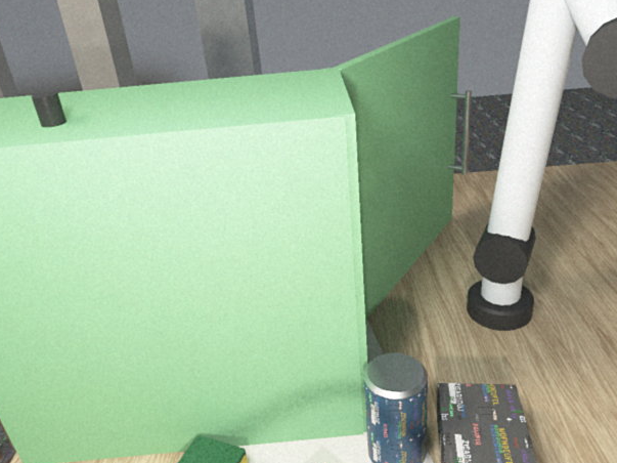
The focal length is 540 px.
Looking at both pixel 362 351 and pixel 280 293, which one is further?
pixel 362 351

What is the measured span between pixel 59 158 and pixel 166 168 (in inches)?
3.53

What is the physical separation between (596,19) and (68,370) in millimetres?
648

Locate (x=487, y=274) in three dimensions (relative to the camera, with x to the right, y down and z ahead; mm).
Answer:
(252, 60, 755)

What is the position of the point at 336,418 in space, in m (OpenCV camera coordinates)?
(0.032, 0.217, 0.627)

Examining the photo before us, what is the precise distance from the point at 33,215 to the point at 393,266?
1.800 ft

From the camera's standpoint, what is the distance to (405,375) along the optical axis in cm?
55.1

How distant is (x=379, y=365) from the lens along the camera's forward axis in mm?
568

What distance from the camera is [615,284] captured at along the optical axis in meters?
0.857

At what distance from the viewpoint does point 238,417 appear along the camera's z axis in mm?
622

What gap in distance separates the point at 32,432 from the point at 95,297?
212mm

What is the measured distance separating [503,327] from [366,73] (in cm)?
40.8

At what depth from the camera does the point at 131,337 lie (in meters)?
0.564

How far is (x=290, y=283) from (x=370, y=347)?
0.936 ft

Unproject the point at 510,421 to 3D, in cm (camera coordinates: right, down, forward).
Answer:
(21.5, 20.2, 57.0)

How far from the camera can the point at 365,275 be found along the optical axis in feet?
2.607

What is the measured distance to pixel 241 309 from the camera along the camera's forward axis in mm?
551

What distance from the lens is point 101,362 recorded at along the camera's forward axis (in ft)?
1.897

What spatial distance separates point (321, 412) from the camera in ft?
2.041
